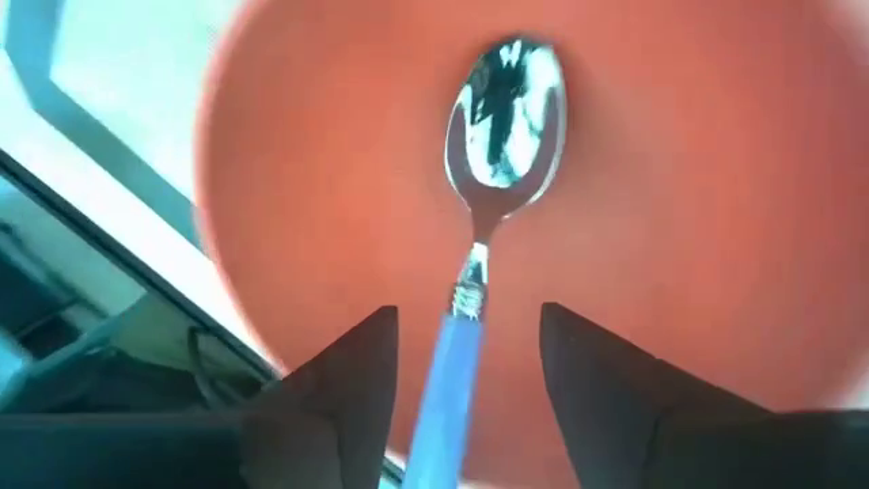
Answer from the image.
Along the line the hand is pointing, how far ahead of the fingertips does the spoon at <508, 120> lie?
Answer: Roughly 1.5 in ahead of the tips.
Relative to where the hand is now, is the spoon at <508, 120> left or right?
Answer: I'd say right.
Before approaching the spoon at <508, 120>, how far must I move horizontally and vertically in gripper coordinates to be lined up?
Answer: The gripper should go 0.5 in right and 1.8 in up.
